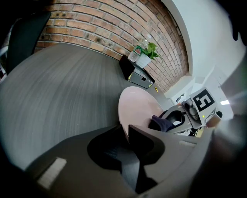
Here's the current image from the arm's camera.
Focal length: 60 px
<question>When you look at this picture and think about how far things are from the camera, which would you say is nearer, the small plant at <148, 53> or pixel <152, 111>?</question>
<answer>pixel <152, 111></answer>
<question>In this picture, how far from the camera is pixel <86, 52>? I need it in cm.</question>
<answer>27.6</answer>
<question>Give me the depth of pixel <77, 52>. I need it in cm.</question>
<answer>22.1</answer>
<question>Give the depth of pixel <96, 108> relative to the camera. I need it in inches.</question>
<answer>5.2</answer>
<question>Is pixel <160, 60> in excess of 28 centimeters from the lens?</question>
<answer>Yes.</answer>
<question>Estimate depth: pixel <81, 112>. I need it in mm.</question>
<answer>105</answer>
